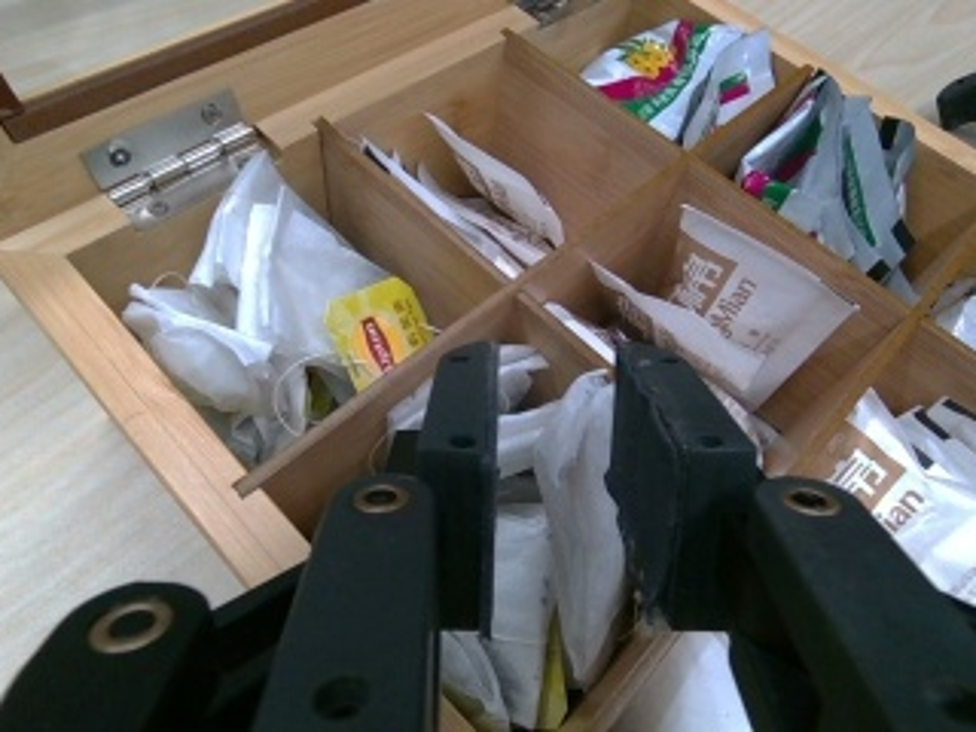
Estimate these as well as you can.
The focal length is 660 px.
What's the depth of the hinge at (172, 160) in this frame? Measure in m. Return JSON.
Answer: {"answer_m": 0.159}
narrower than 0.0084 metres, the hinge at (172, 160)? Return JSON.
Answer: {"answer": false}
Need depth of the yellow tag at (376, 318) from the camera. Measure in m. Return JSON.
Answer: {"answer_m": 0.157}
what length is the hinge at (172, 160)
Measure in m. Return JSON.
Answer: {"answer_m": 0.037}
